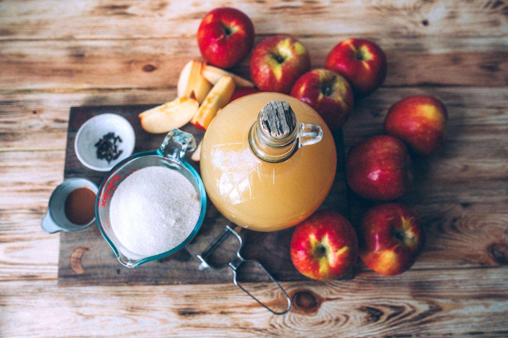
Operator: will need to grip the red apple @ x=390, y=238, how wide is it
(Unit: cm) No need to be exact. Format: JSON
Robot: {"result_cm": 8}
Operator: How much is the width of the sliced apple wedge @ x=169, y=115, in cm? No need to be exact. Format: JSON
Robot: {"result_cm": 3}
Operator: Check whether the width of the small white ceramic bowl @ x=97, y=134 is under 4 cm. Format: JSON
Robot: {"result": false}
